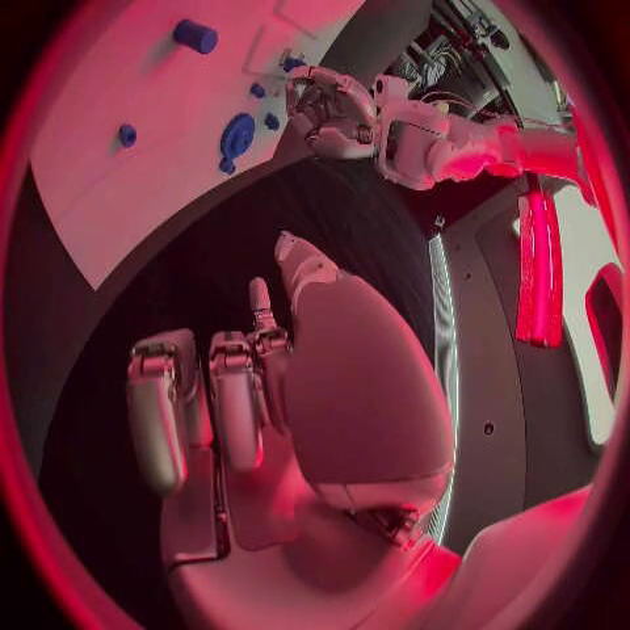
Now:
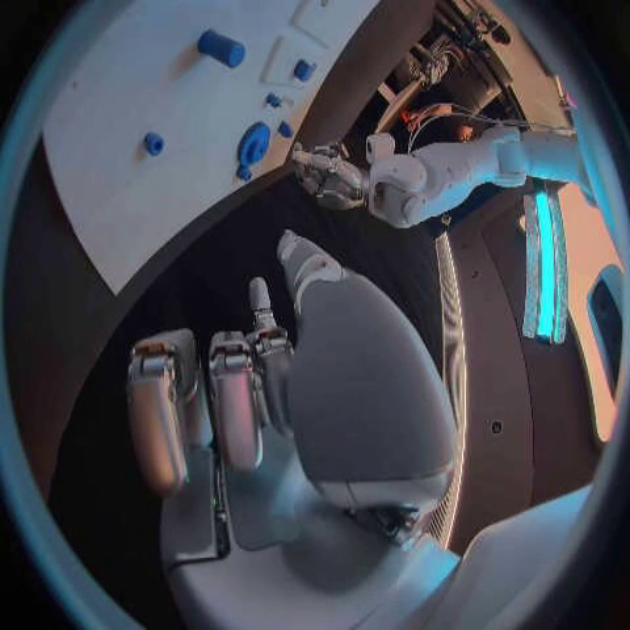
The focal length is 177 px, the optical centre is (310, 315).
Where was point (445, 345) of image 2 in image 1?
[437, 346]
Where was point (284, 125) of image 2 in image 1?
[270, 117]
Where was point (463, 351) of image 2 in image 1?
[456, 352]
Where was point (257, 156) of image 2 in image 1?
[242, 149]
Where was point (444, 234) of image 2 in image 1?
[437, 236]
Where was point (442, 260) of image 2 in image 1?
[435, 261]
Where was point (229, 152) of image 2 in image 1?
[210, 144]
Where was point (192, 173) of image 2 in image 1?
[171, 165]
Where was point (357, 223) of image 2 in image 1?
[350, 223]
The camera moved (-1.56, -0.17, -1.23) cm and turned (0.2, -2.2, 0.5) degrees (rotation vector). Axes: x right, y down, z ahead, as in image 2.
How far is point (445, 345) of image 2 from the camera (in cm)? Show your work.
In image 1: (437, 346)
Lens distortion: too large to triangulate
Depth ≈ 136.8 cm
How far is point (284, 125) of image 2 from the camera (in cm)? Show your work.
In image 1: (270, 117)
Lens distortion: too large to triangulate
Depth ≈ 23.3 cm
